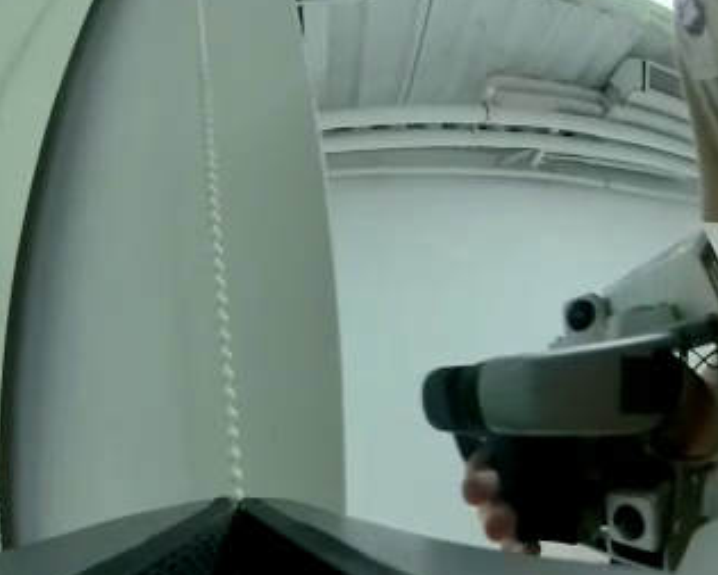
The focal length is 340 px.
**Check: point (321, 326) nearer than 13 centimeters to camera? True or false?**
false

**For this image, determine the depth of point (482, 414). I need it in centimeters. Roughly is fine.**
The camera is 11 centimeters from point (482, 414).

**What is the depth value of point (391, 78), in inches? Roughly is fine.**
It's 75 inches away.

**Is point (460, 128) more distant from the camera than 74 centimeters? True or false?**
true

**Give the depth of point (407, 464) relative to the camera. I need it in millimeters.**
1601 millimeters.

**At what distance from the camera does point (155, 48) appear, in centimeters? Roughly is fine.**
Roughly 23 centimeters.

